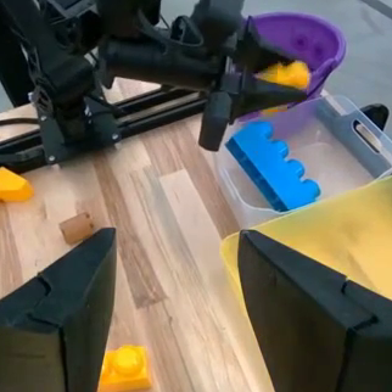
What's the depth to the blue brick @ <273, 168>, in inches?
about 20.0 inches
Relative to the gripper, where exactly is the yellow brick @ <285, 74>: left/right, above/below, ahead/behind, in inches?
right: 5.5 inches, up: 0.4 inches, forward: 12.9 inches
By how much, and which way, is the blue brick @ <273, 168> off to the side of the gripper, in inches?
right: 6.2 inches
